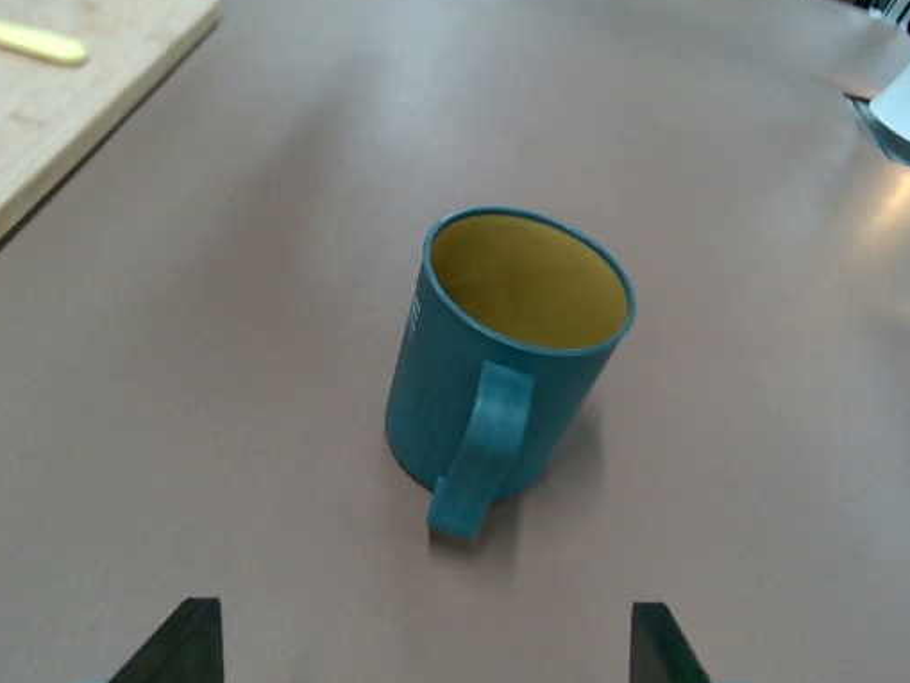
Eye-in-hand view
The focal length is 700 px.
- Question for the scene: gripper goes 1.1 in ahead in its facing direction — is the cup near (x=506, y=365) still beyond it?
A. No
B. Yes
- B
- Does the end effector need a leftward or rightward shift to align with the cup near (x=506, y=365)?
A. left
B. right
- B
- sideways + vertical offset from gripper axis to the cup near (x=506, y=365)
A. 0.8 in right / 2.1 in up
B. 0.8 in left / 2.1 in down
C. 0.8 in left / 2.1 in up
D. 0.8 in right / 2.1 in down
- A
